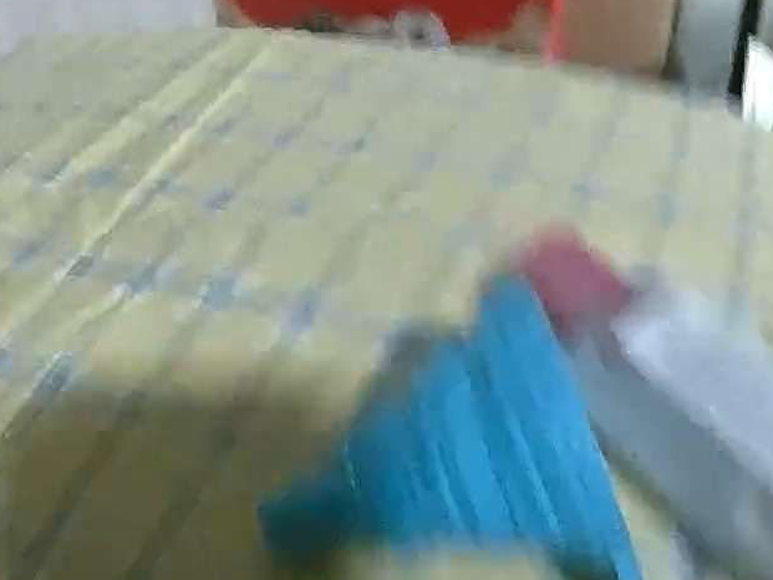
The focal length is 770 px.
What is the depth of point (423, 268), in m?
0.229
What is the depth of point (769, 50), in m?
0.937
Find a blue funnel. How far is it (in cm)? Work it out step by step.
Position in the image: (479, 453)
Edge pixels: (455, 545), (493, 282)
Apparent span = √((493 - 455)² + (545 - 282)²) = 266 px
True span ≈ 5.1 cm
Depth = focal length · true span / apparent span = 770 · 5.1 / 266 = 14.8 cm
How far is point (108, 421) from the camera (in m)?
0.185
